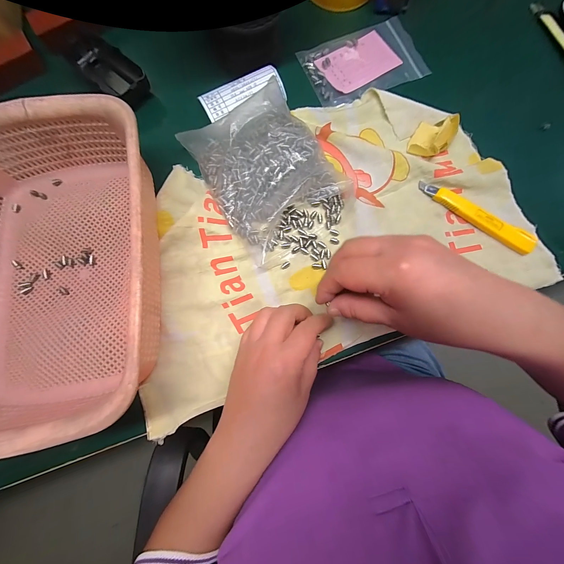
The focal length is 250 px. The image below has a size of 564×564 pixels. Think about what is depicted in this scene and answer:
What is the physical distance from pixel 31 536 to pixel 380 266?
78.01 inches

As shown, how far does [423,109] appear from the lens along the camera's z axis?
0.980 ft

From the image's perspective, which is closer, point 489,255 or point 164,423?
point 164,423

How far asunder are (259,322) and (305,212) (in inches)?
5.54

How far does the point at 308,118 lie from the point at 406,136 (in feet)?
0.409

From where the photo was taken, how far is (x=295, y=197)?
0.943 feet

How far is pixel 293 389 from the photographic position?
0.633 feet

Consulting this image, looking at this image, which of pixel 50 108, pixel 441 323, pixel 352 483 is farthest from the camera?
pixel 50 108

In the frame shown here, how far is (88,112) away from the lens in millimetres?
234

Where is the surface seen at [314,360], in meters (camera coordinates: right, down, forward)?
(0.031, 0.074, 0.231)

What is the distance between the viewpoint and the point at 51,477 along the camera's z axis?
1144mm

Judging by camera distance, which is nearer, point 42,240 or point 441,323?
point 441,323

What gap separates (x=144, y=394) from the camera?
245mm

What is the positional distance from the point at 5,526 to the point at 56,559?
370 millimetres

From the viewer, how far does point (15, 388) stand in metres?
0.255

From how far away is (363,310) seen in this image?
0.186 metres

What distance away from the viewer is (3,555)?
1.072 metres

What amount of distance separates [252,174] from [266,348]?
0.639 ft

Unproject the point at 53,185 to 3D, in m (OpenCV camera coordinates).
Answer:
(-0.271, -0.114, 0.289)

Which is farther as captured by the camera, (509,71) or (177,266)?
(509,71)

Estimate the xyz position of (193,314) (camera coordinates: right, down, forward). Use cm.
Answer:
(-9.3, 3.4, 25.9)

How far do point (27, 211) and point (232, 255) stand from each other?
25.0 centimetres

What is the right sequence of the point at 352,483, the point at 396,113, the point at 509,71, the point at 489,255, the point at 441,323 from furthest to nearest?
the point at 509,71, the point at 396,113, the point at 489,255, the point at 352,483, the point at 441,323
